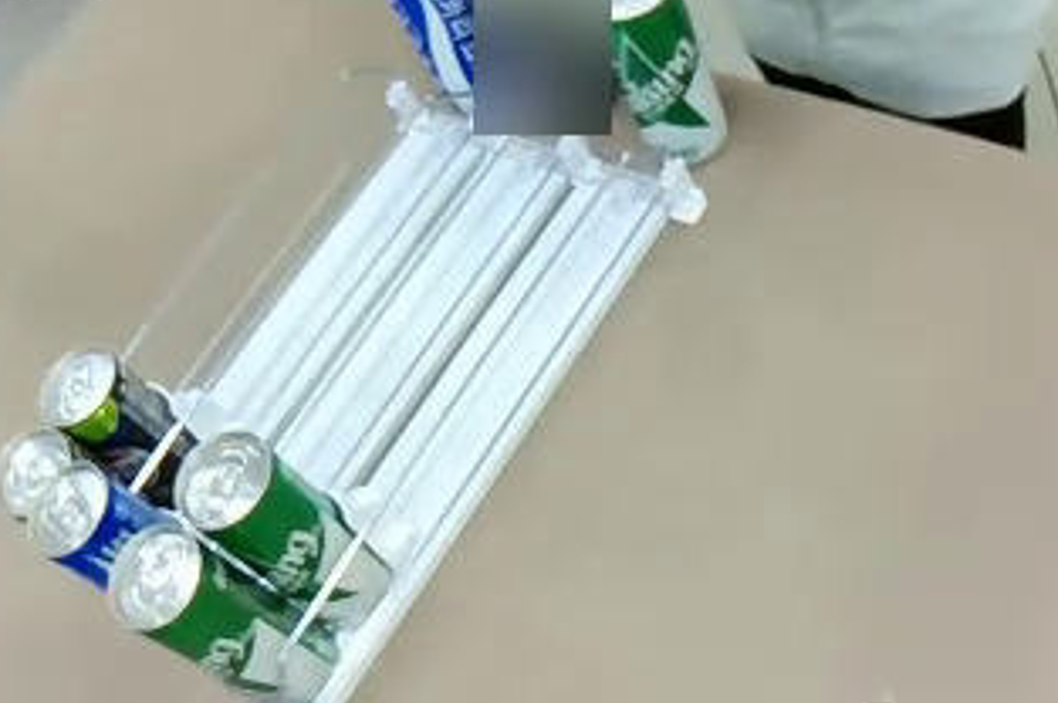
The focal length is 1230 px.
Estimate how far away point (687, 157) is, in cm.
73.0
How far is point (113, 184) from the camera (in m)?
0.934
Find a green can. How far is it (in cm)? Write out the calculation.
Position in the image: (234, 495)
Opposite edges: (249, 567), (317, 491)
Span in pixels = sqrt((317 - 249)^2 + (567 - 491)^2) = 102 px
Physical span ≈ 4.8 cm
Depth = focal length * physical span / span in pixels = 1230 * 4.8 / 102 = 57.9 cm
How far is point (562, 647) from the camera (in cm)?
60.3
